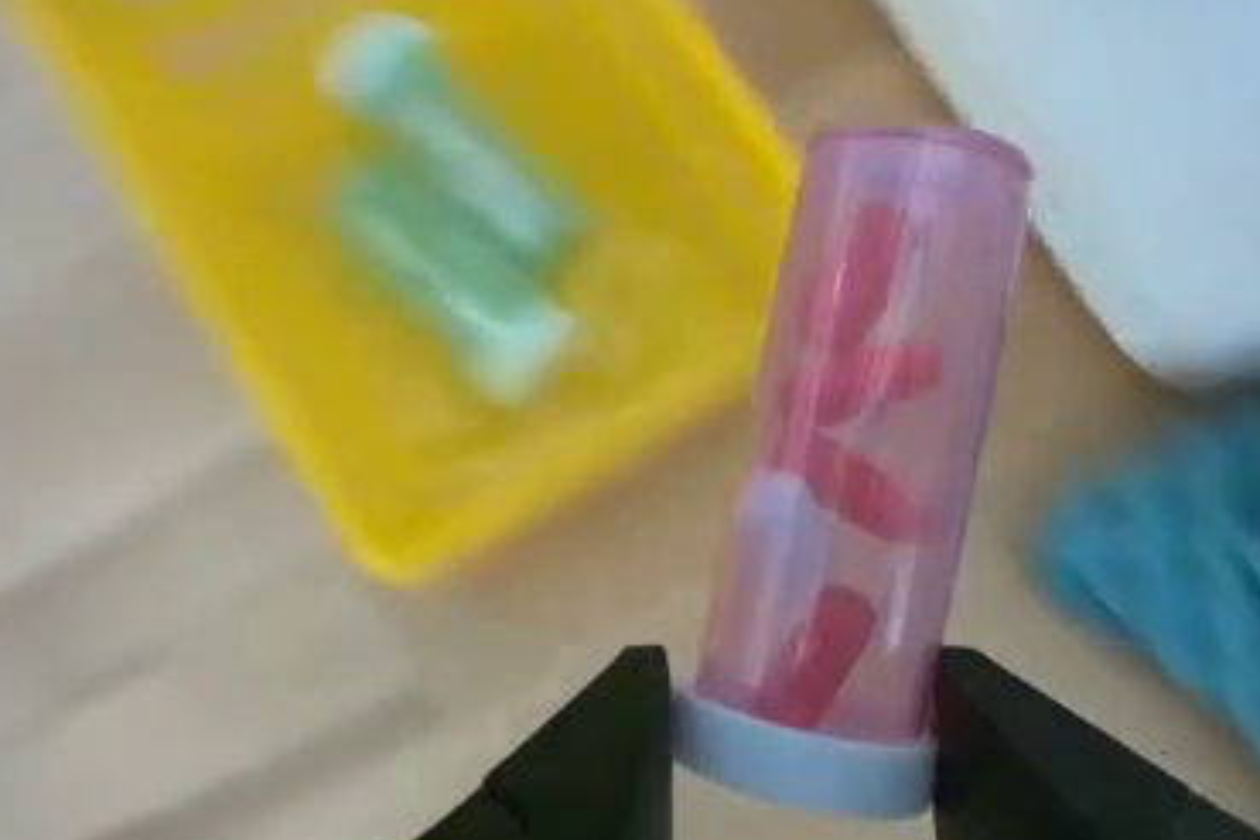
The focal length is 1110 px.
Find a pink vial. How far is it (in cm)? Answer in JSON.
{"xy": [848, 462], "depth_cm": 10.5}
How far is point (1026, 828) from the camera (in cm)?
7.7
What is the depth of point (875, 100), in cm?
28.2
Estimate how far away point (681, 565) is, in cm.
25.4
